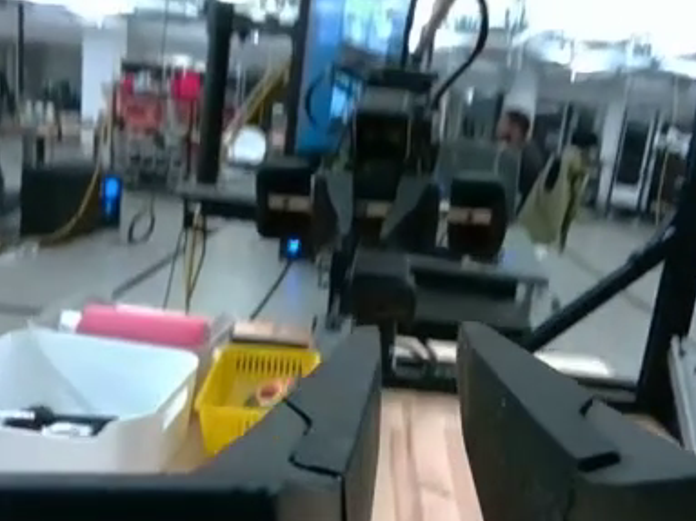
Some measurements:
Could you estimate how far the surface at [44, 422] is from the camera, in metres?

0.555 metres

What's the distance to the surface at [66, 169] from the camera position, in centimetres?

373.6 centimetres

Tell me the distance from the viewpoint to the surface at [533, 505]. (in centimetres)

7.1 centimetres

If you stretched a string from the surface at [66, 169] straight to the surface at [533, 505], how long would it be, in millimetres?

4127 millimetres

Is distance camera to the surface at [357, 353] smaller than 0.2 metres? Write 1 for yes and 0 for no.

1

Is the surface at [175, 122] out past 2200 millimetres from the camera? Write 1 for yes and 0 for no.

1

